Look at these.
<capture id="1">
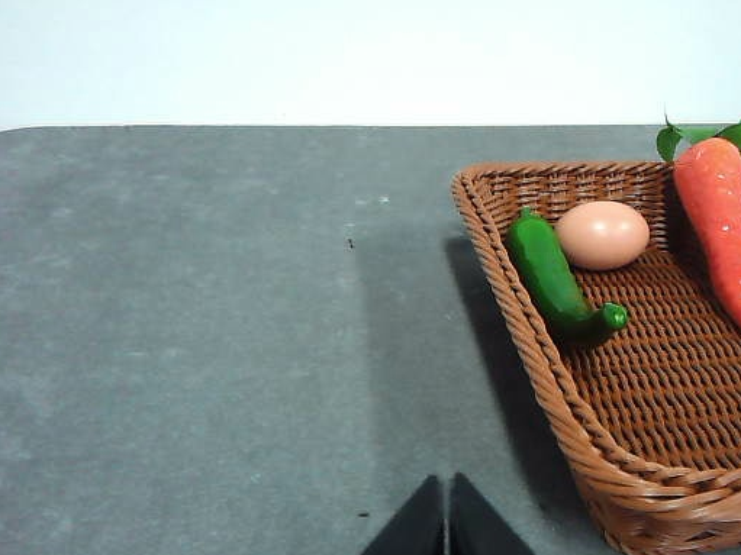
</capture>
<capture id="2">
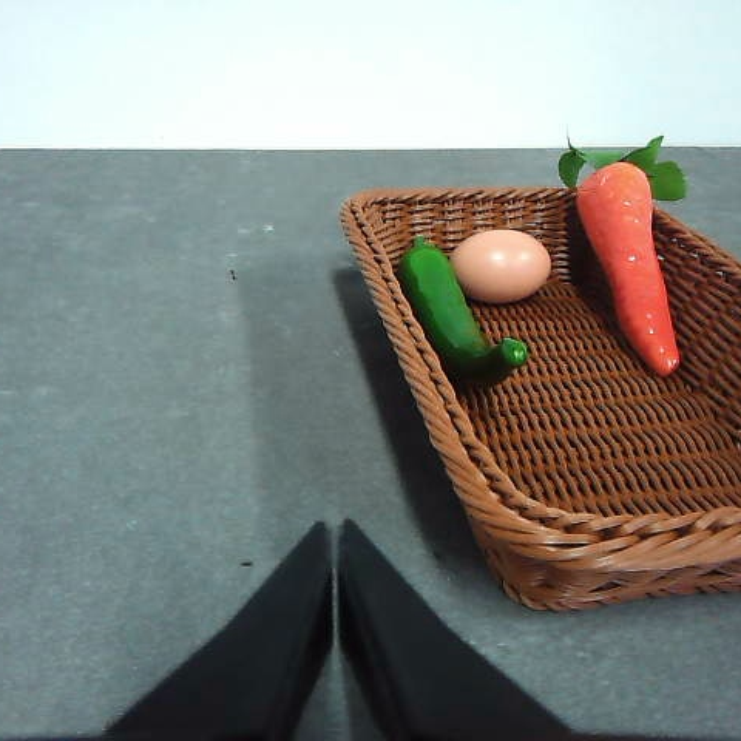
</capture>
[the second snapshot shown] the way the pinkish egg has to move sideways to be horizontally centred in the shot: left.
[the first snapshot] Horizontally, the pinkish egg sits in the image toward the right.
